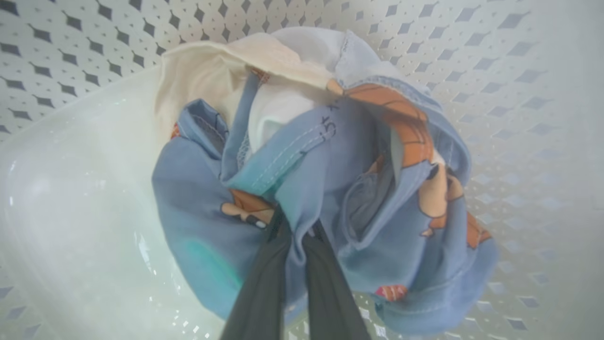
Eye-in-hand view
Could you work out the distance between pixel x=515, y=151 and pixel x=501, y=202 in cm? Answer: approximately 4.7 cm
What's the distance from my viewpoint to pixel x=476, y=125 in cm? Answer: approximately 19.3 cm
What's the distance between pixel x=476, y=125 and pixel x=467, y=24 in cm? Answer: approximately 8.5 cm
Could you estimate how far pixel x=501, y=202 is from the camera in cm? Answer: approximately 19.4 cm
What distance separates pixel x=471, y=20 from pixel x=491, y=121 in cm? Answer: approximately 8.7 cm
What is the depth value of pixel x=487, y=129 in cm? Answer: approximately 19.4 cm
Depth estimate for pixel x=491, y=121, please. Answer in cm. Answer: approximately 19.3 cm
